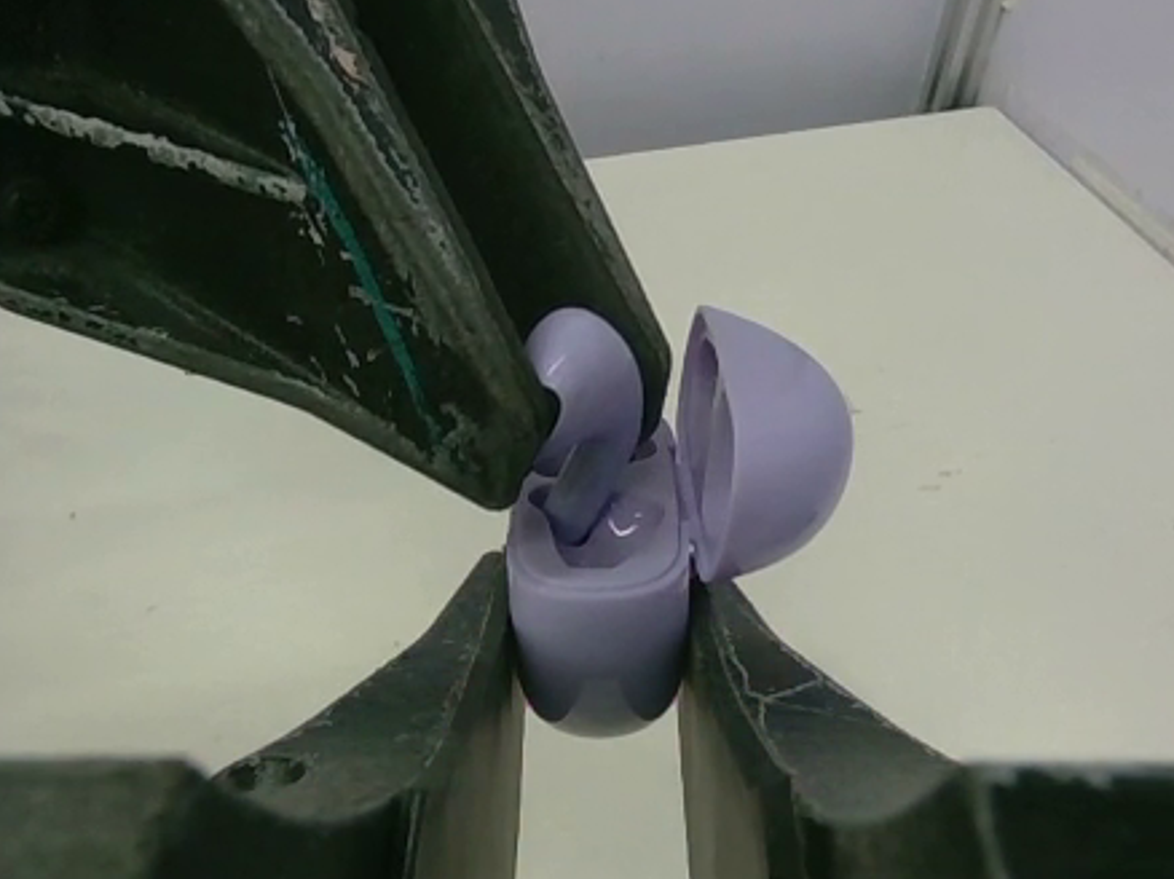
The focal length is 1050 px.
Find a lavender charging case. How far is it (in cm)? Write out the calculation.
Pixel: (623, 518)
Edges: (657, 715), (698, 313)
Size in the image = sqrt((698 - 657)^2 + (715 - 313)^2) = 404 px
Real size ≈ 4.9 cm
Distance from the camera = focal length * real size / size in the image = 1050 * 4.9 / 404 = 12.7 cm
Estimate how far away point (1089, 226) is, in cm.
68.7
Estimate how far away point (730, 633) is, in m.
0.11
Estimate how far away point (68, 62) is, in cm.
11.6
